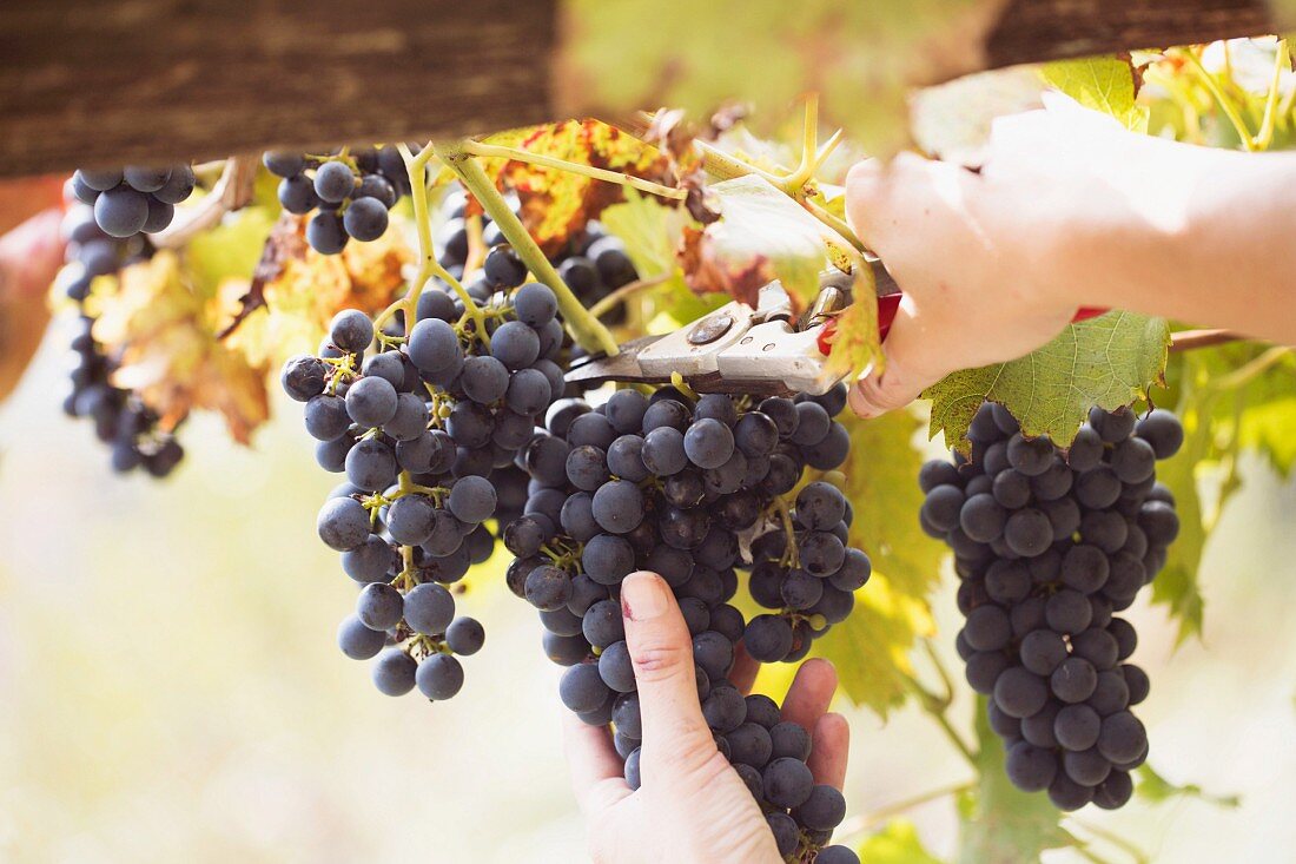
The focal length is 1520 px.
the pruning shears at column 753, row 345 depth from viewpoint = 0.51 m
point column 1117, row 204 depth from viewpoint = 0.44 m
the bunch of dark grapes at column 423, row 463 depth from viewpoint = 0.53 m
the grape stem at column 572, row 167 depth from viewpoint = 0.53 m
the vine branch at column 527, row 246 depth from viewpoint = 0.57 m
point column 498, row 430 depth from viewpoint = 0.55 m
